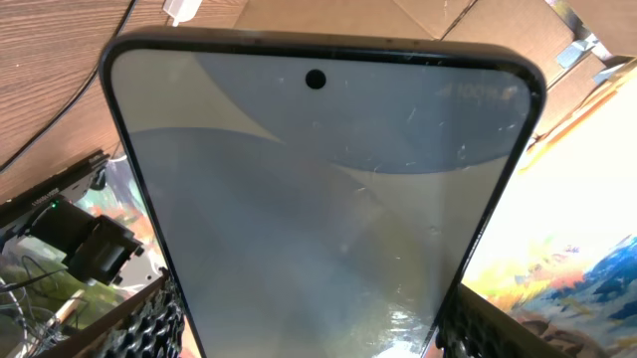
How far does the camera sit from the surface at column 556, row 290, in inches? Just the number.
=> 46.1
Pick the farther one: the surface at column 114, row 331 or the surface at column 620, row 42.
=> surface at column 620, row 42
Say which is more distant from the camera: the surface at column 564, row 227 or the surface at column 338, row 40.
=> surface at column 564, row 227
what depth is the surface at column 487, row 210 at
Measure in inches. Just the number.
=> 2.7
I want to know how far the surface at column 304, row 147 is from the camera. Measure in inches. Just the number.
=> 2.5
